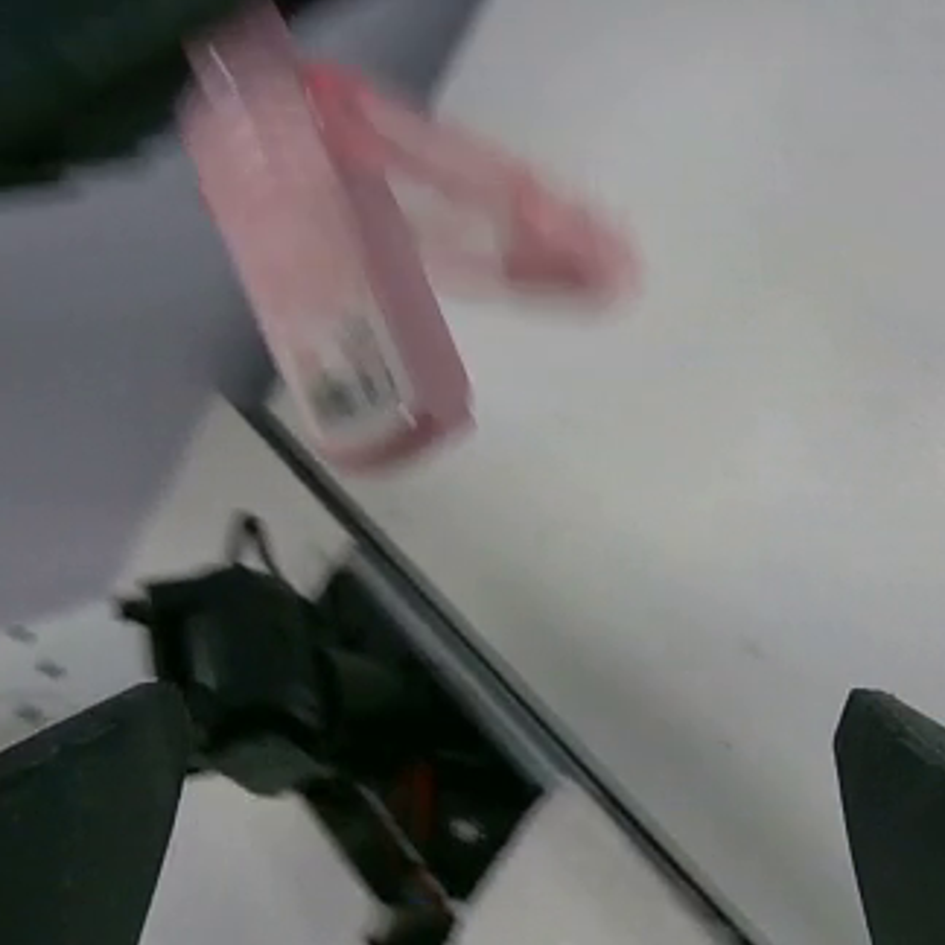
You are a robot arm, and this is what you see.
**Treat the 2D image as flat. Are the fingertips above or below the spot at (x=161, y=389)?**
Below.

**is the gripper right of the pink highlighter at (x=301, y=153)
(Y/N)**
Y.

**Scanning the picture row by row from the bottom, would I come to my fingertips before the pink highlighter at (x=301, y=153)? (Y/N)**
Y.

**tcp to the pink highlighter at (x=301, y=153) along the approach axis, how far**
4.2 cm.

